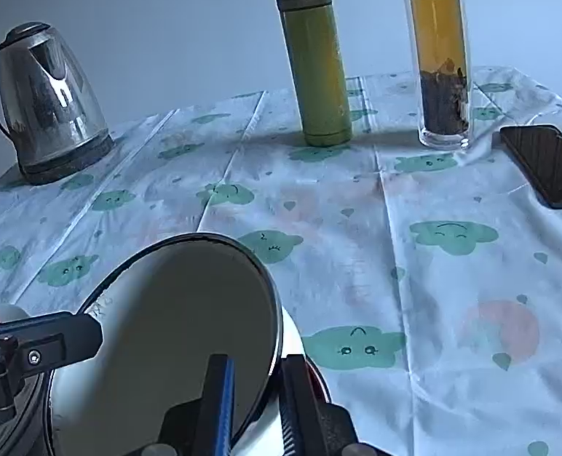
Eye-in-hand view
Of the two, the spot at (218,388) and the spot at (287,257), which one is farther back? The spot at (287,257).
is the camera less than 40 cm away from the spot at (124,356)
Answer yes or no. Yes.
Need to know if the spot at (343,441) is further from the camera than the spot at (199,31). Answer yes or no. No.
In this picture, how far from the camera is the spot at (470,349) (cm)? 23.9 cm.
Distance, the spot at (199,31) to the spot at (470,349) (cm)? 177.3 cm.
